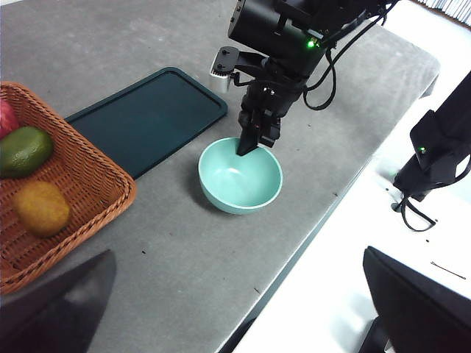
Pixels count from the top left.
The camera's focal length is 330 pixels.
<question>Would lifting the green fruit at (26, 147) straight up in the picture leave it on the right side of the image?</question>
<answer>no</answer>
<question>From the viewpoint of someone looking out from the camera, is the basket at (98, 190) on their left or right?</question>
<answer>left</answer>
